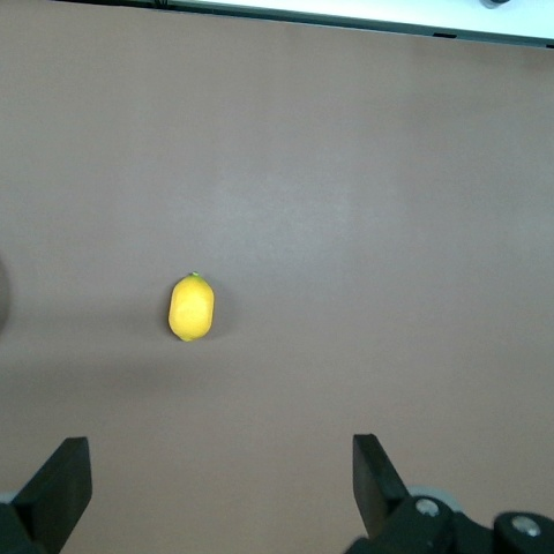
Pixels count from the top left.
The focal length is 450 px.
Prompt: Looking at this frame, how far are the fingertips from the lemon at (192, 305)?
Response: About 421 millimeters

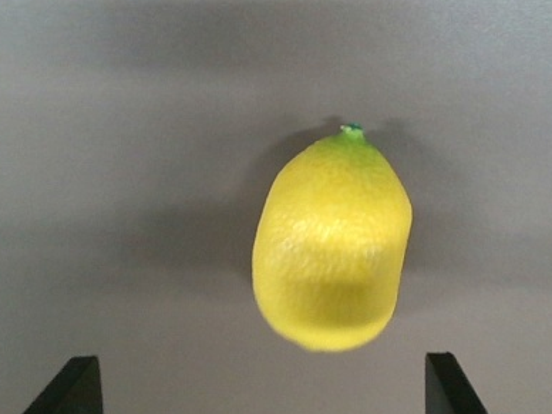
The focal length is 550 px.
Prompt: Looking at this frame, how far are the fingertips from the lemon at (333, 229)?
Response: About 53 millimeters

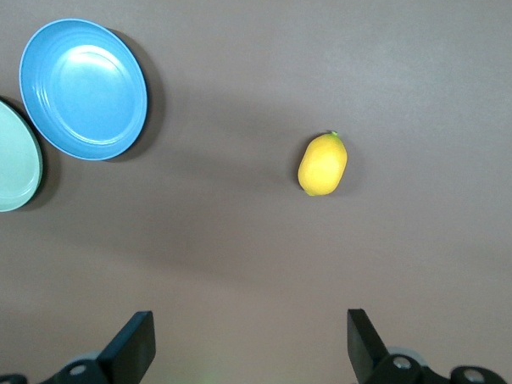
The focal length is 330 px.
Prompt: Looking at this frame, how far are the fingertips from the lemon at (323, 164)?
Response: About 292 millimeters

